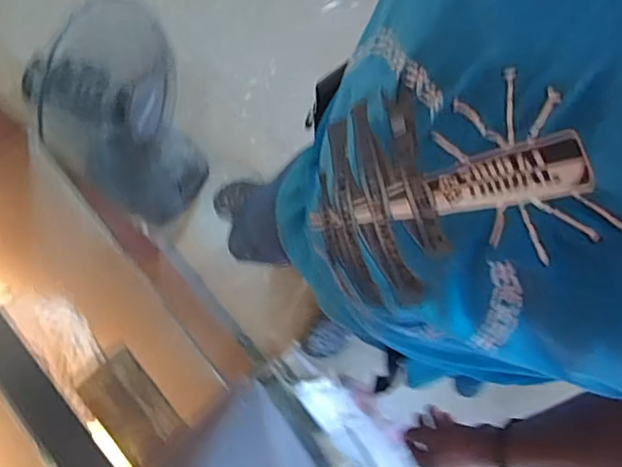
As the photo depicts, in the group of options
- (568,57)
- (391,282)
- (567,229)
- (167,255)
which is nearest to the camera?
(568,57)

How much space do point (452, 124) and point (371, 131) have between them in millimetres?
83

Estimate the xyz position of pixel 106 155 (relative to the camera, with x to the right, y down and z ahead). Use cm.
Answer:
(-50.7, -19.3, 131.8)

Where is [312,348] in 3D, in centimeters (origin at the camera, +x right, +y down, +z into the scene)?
(0.1, 29.4, 140.3)

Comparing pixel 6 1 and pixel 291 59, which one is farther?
pixel 6 1

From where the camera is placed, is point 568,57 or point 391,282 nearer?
point 568,57

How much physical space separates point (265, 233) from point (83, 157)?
1.972 feet

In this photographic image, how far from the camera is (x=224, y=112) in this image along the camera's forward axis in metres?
1.492

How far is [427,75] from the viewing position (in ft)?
0.954

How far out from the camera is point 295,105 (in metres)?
1.590

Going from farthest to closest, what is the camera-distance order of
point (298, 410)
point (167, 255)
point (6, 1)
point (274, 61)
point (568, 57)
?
point (6, 1)
point (274, 61)
point (167, 255)
point (298, 410)
point (568, 57)

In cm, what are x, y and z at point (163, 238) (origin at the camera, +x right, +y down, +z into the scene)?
(-38.6, 1.4, 139.9)

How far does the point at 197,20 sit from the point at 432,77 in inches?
54.93

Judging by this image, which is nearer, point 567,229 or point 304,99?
point 567,229

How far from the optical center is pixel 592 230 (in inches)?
9.57

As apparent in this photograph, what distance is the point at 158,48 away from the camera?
1.051m

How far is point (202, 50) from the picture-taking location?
150.8 centimetres

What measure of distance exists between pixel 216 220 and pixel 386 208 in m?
1.164

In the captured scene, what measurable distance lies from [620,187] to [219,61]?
1.416 metres

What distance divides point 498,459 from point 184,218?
40.73 inches

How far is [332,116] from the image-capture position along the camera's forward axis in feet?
1.372

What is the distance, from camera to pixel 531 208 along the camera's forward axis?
0.264 meters

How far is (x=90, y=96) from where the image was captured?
1.046 m
